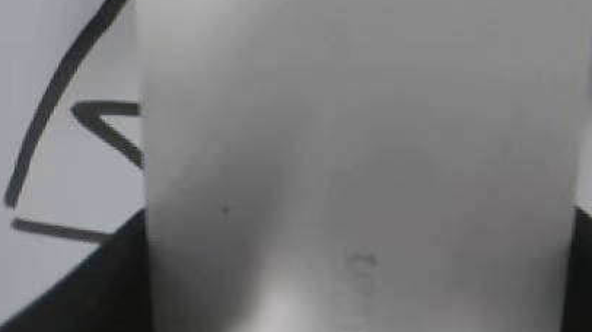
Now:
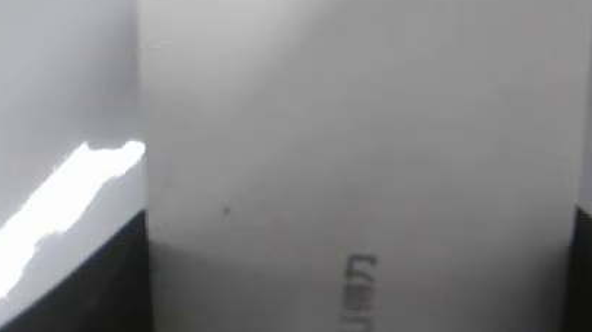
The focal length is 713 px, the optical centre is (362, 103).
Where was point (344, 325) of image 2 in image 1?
moved
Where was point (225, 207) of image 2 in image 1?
moved
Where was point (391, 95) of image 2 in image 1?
out of view
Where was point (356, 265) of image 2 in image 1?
moved
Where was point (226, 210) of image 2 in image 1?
moved
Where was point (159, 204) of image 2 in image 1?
moved
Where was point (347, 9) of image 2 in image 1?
out of view
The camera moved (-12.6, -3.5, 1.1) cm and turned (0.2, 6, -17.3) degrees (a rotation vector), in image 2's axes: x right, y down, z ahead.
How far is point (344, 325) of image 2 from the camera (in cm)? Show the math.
Match in image 1: it moved, so can't triangulate
Depth ≈ 10.1 cm
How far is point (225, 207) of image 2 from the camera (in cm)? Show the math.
Match in image 1: it moved, so can't triangulate
Depth ≈ 9.7 cm
